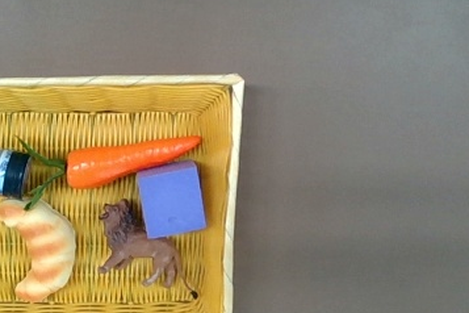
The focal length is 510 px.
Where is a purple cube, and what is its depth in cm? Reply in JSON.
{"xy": [171, 188], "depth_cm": 49.5}
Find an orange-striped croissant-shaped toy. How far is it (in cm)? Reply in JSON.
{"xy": [47, 232], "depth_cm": 52.6}
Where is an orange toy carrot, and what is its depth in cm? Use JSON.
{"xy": [88, 168], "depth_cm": 51.7}
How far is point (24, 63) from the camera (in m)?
0.53
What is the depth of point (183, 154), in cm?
53.6
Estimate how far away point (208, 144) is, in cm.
53.0
